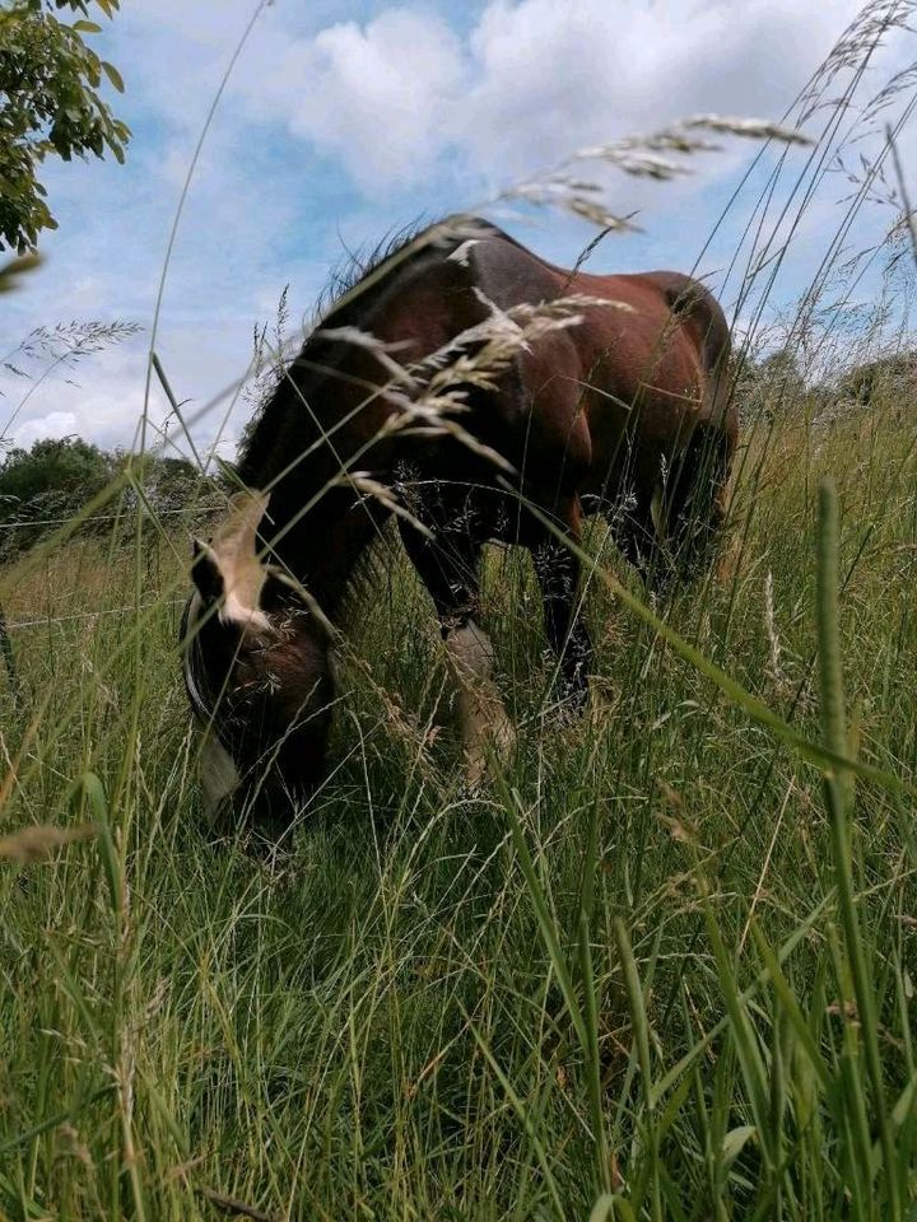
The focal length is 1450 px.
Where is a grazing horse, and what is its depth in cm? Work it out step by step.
Pixel: (457, 469)
Edges: (192, 703), (682, 275)
Size in the image = √((682 − 192)² + (703 − 275)²) = 651 px
Actual size ≈ 150.0 cm
Distance = focal length × actual size ÷ size in the image = 1450 × 150.0 ÷ 651 = 334.1 cm
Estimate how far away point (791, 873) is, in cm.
221.7
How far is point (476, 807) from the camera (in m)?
2.807
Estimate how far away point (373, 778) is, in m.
3.377
